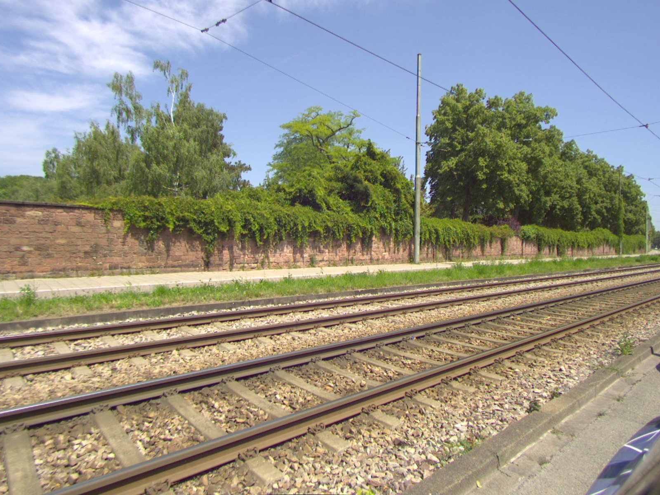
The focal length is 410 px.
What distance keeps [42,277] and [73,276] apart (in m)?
0.78

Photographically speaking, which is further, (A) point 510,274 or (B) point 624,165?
(B) point 624,165

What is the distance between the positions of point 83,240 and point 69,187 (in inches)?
1796

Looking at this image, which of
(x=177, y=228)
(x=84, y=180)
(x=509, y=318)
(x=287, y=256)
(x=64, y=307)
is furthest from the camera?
(x=84, y=180)

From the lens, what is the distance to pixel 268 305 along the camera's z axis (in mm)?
9363

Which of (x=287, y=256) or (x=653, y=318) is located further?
(x=287, y=256)

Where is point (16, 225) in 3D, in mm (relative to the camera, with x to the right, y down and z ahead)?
(-8664, -587, 10870)

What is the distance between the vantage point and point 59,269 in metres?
11.6

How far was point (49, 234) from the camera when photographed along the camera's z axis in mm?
11403

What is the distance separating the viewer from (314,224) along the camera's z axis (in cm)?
1809

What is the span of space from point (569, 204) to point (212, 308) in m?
52.9

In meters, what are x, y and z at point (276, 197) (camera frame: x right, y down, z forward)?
(-2.46, -2.19, 18.60)

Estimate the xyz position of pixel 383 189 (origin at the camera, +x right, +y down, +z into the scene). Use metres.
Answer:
(2.83, -3.01, 22.16)

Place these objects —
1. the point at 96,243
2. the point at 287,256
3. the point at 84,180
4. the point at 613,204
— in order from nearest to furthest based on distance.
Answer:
the point at 96,243, the point at 287,256, the point at 84,180, the point at 613,204

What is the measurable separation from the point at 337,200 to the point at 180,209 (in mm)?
8183

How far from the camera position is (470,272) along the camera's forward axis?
54.3ft

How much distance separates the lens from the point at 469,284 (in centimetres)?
1533

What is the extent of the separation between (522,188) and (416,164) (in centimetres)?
1768

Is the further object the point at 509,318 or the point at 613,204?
the point at 613,204

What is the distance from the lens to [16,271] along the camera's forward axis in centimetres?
1088

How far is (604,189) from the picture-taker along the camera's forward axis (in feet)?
203

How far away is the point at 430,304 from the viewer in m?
9.95

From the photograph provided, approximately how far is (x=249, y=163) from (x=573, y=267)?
44.5 meters
